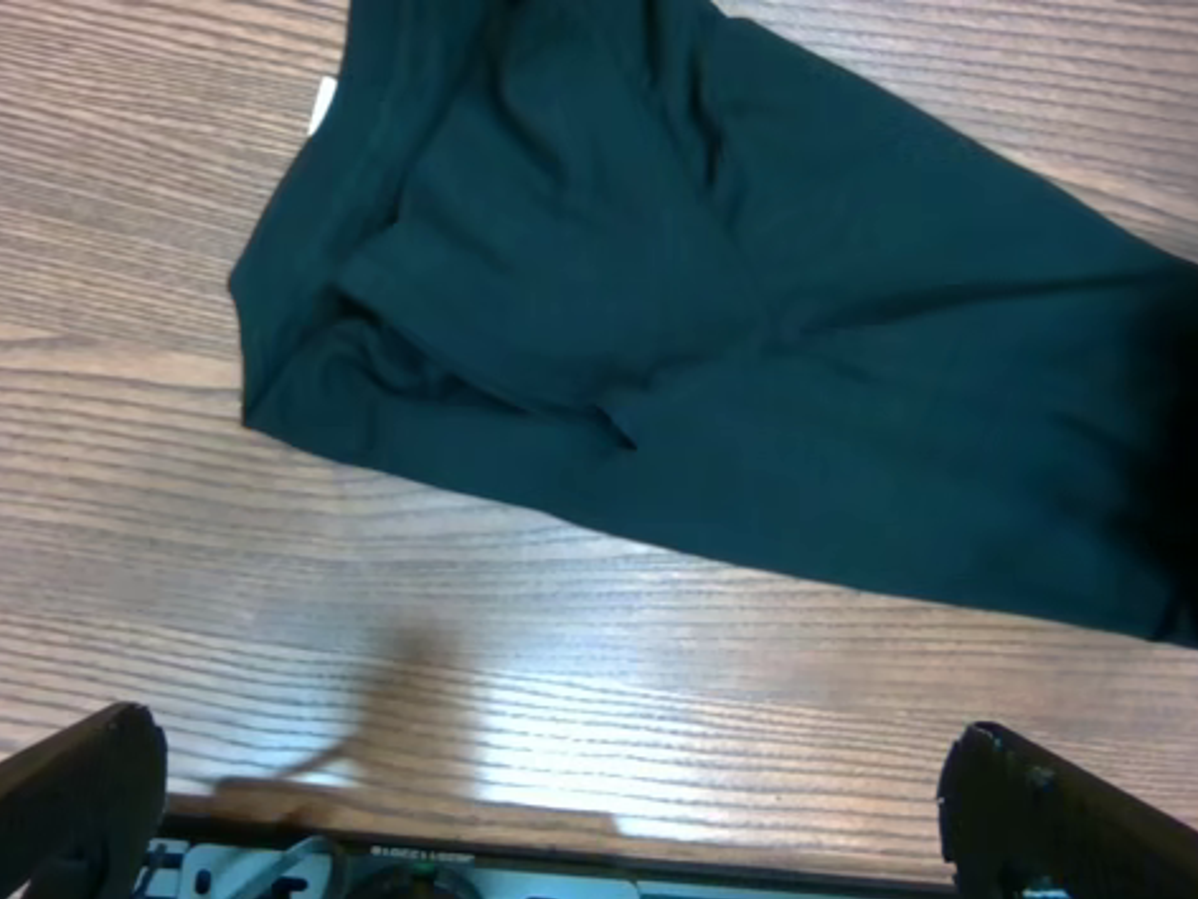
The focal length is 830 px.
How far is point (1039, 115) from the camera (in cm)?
39.6
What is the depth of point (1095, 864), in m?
0.070
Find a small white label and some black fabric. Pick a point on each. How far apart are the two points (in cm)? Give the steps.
Small white label: at (328, 85), depth ≈ 35.0 cm
Black fabric: at (661, 295), depth ≈ 37.5 cm
Difference in the image plane ≈ 16.8 cm
Depth difference = 37.5 − 35.0 = 2.5 cm
Straight-line distance = √(difference in the image plane² + depth difference²) = √(16.8² + 2.5²) = 17.0 cm
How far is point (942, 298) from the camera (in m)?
0.398
